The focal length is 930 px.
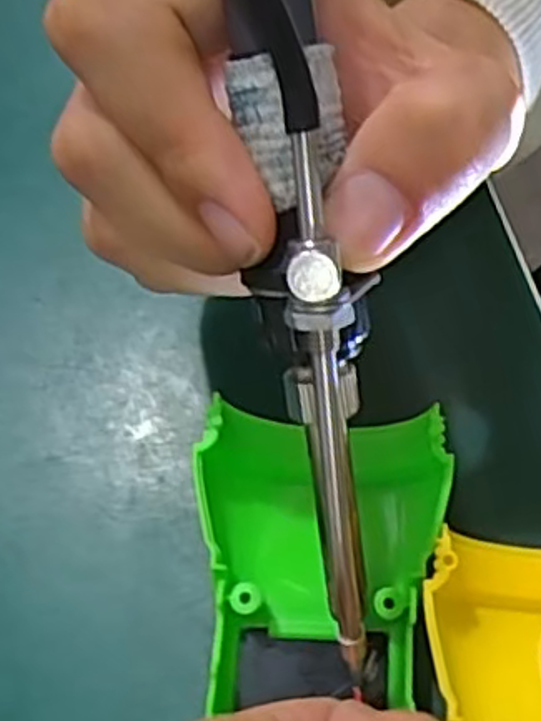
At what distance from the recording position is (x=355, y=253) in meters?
0.151

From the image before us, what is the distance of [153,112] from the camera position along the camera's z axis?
0.143 m

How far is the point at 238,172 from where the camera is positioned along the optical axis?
147 millimetres

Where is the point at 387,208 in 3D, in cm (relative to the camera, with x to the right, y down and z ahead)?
(1.9, -2.5, 14.7)

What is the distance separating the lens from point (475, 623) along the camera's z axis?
19.5 cm

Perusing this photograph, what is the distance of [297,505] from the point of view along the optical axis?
0.693ft

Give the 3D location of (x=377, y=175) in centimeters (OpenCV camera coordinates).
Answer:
(1.7, -3.0, 14.6)

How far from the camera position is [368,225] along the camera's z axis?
14.9cm

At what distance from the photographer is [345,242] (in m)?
0.150

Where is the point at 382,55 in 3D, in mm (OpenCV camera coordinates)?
(21, -56, 166)

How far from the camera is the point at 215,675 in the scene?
0.598ft

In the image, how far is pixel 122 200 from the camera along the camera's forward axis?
0.512ft
